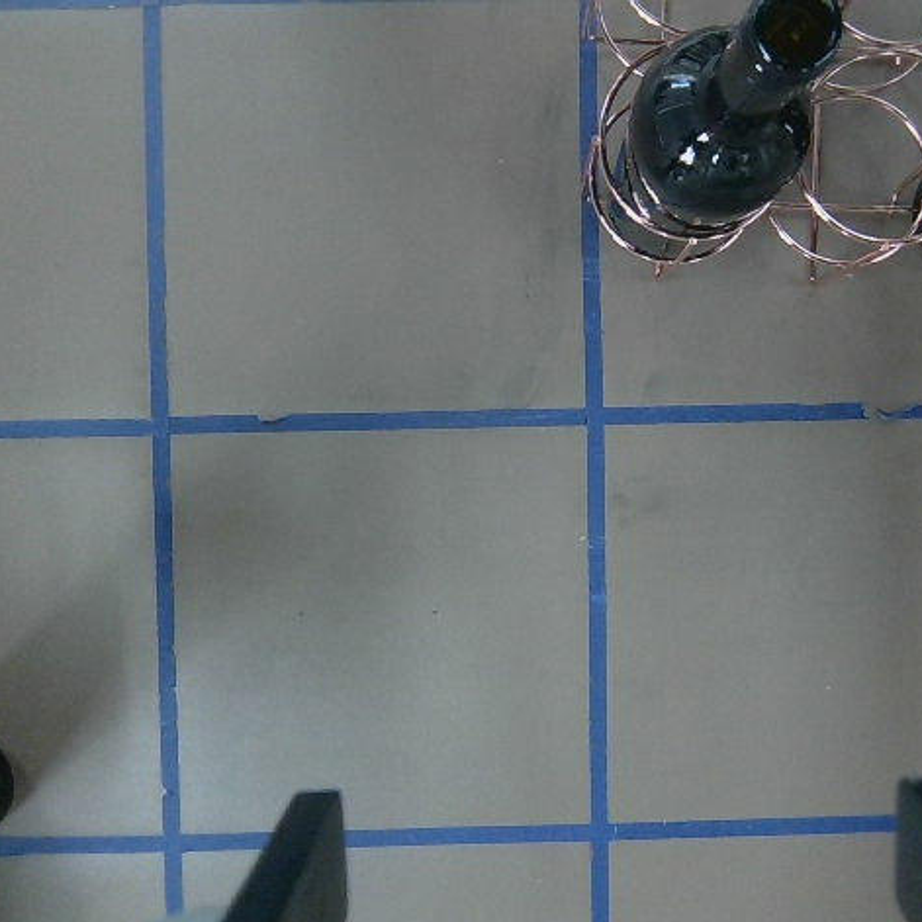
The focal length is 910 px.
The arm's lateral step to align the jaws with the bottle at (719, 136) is 5.0 centimeters right.
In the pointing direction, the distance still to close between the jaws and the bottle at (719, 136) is 18.3 centimeters.
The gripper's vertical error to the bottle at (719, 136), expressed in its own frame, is 16.3 centimeters up.
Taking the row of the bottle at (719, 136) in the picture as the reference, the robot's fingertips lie below it.
